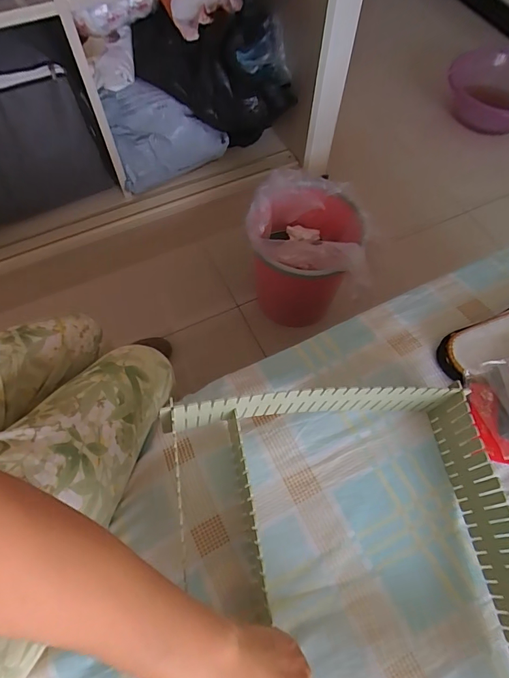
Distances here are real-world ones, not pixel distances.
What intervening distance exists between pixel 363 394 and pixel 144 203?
85.7 cm

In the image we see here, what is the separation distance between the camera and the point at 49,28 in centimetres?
69.1

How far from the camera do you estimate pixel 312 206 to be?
868mm

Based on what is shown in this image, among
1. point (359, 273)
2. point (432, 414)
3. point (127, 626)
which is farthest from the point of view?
point (359, 273)

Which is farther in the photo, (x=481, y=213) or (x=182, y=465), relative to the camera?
(x=481, y=213)

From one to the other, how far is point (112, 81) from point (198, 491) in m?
0.93

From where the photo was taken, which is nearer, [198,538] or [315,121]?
[198,538]

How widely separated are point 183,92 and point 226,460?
900 mm

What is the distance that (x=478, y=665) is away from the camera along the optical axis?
1.227 ft

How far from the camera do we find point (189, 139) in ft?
3.31

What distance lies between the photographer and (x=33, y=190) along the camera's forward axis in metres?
0.94

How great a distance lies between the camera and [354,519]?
419 millimetres

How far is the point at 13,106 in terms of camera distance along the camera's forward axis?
0.79 m

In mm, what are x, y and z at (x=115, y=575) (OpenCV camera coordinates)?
(-76, 130, 221)

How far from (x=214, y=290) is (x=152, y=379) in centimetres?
89.8

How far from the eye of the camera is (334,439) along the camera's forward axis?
0.46 meters

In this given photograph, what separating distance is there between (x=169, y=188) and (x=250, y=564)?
947 millimetres

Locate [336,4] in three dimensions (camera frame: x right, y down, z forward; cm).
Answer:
(16.7, -68.3, 82.3)

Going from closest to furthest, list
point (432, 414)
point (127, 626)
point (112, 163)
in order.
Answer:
point (127, 626)
point (432, 414)
point (112, 163)

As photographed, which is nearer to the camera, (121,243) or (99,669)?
(99,669)

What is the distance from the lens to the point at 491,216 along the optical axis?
1243 millimetres

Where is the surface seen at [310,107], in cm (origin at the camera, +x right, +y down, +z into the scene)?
(15.0, -61.5, 106.7)

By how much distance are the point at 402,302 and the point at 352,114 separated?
1.26m
